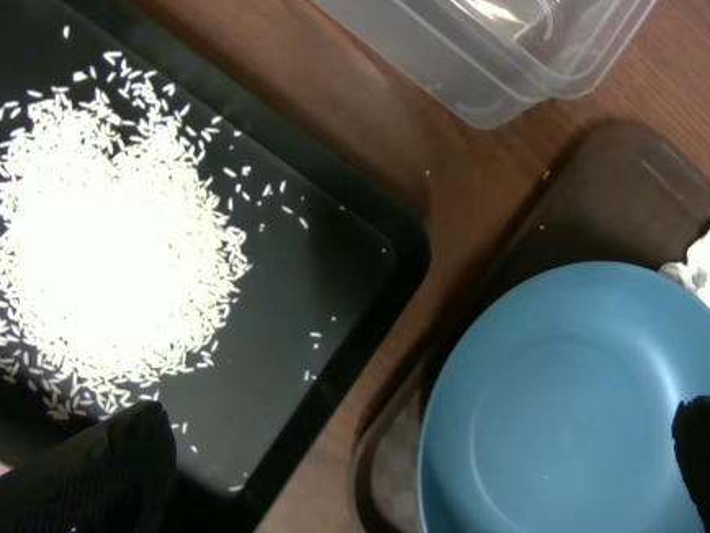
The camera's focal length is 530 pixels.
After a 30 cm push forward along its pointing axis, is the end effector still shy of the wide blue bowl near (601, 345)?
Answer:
no
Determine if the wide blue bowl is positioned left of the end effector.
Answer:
no
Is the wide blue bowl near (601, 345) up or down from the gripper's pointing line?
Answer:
down
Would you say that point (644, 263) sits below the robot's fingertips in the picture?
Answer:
no
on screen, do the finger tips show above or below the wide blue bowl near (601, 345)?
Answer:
below
